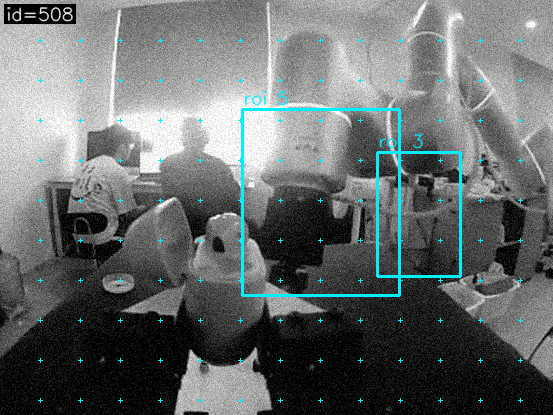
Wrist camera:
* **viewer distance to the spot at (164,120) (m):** 2.71
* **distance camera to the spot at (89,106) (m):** 2.56
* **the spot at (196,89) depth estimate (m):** 2.68
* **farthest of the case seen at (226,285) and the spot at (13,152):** spot at (13,152)
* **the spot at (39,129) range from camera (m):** 1.83
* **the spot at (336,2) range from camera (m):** 2.53
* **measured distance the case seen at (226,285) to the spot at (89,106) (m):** 3.30
